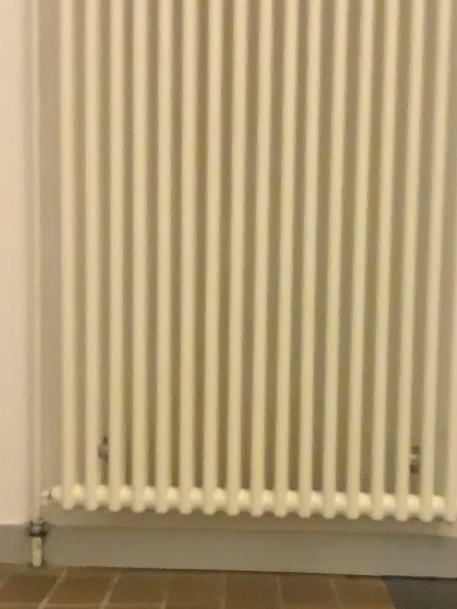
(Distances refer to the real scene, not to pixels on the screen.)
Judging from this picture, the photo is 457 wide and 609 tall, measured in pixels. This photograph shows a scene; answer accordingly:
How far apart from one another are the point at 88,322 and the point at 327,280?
1.53 ft

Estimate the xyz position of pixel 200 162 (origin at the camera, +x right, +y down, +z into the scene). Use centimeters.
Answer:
(-5, -26, 194)

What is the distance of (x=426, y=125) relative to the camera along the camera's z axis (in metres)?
1.88

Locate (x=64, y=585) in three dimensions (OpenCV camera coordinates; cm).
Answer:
(-31, 52, 186)

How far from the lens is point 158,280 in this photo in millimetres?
1934

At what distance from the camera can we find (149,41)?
195 cm

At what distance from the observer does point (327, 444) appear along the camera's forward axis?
1912 mm

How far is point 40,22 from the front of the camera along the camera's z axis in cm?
202

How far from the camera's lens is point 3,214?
2049 mm

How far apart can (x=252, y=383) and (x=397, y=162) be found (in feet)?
1.62

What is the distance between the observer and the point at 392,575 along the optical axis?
1.88 meters

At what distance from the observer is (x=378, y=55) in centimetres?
190

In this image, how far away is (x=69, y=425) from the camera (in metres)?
1.96

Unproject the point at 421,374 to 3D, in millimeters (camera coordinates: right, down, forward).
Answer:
(361, 130, 1875)
